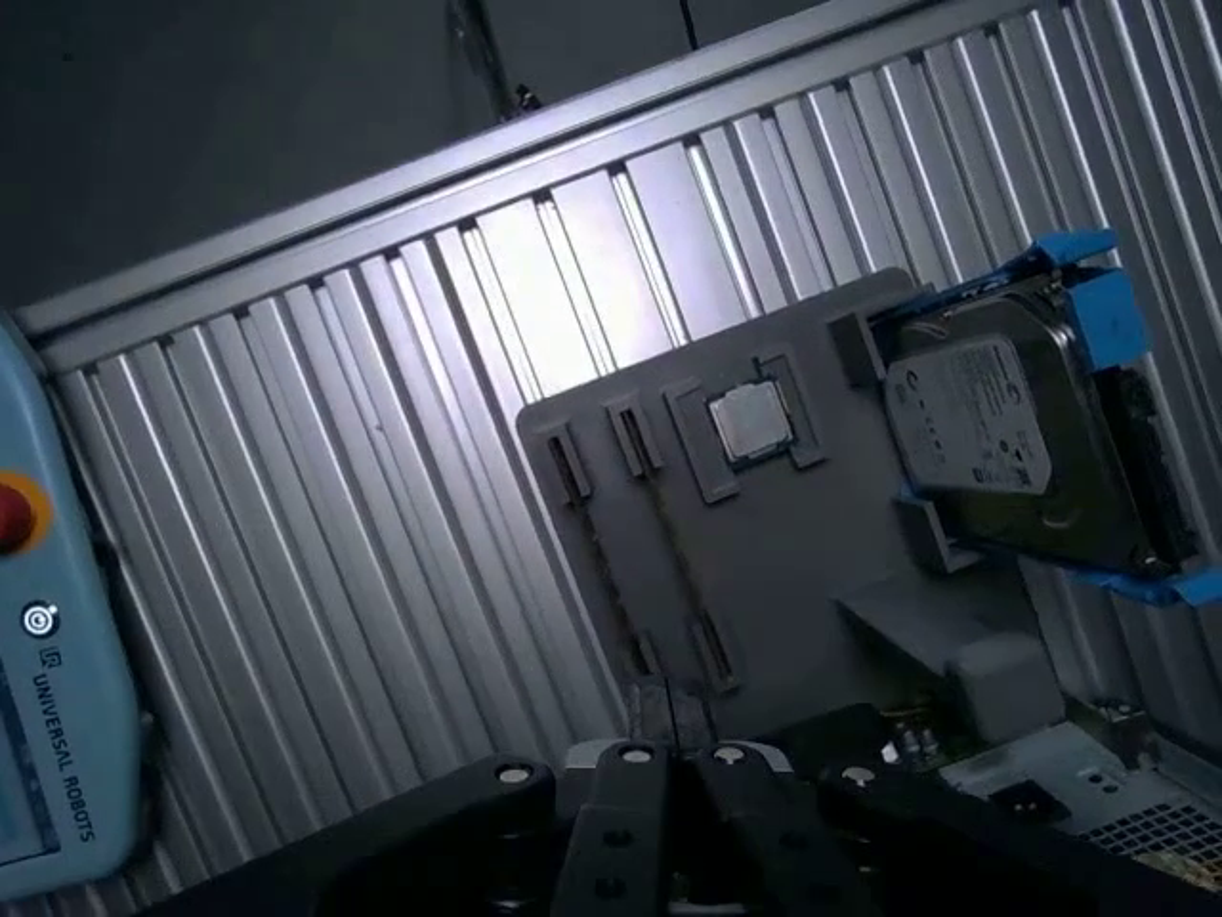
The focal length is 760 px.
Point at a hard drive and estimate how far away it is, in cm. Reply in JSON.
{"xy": [1033, 447], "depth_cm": 26.0}
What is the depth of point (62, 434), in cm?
36.9
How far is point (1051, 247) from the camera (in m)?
0.217
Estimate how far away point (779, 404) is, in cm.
35.9
